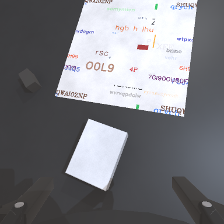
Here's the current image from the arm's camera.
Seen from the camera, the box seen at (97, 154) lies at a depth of 0.251 m.
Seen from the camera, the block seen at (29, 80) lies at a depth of 0.305 m.
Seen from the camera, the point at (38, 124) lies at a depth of 0.305 m.
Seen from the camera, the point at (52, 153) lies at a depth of 0.286 m.
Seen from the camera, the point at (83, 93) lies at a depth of 0.309 m.
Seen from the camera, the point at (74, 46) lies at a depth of 0.340 m.
